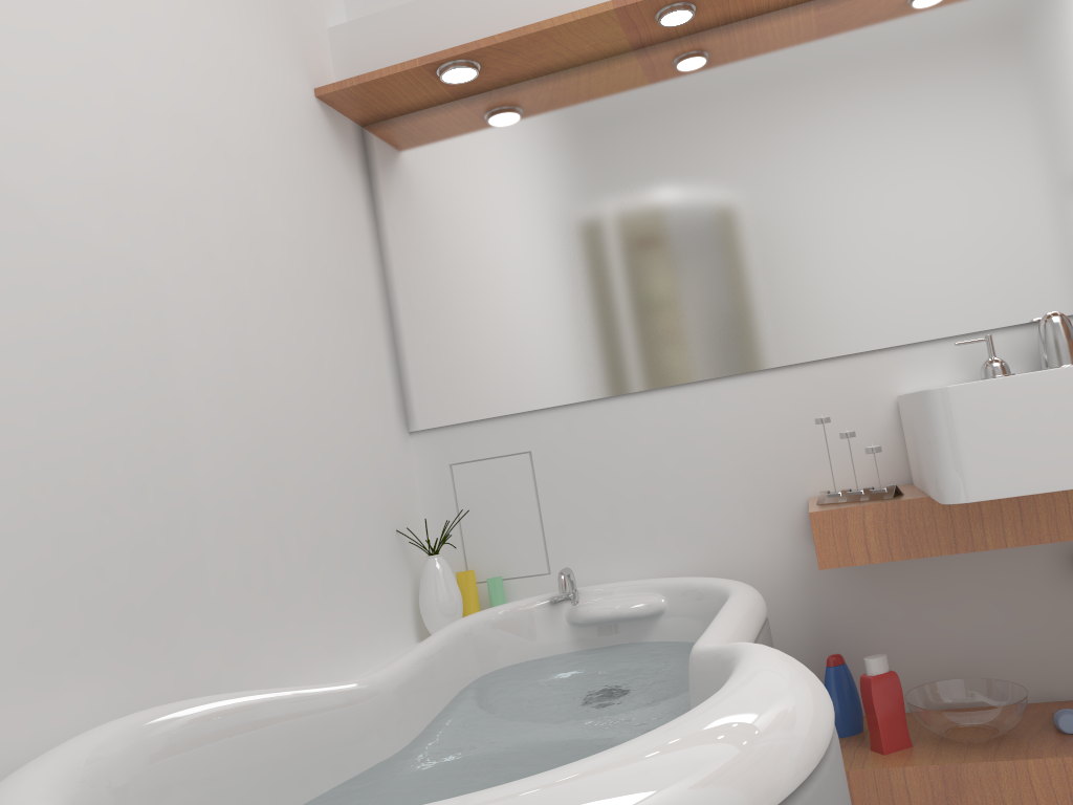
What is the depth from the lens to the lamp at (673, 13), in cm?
225.6
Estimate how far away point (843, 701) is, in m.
2.136
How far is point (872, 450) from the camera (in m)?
2.043
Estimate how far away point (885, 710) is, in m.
2.001
